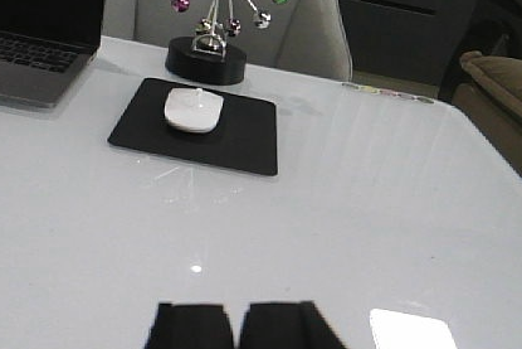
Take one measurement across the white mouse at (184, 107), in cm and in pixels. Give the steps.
True size ≈ 5.6 cm
Edges: (166, 103), (219, 116)
Apparent size = √((219 - 166)² + (116 - 103)²) = 55 px
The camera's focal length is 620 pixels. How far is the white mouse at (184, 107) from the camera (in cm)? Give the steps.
Depth = focal length × true size / apparent size = 620 × 5.6 / 55 = 63.1 cm
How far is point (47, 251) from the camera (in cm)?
41.8
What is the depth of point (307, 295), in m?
0.431
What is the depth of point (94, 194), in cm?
49.4
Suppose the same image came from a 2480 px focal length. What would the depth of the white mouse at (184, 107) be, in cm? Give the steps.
Depth = focal length × true size / apparent size = 2480 × 5.6 / 55 = 252.5 cm
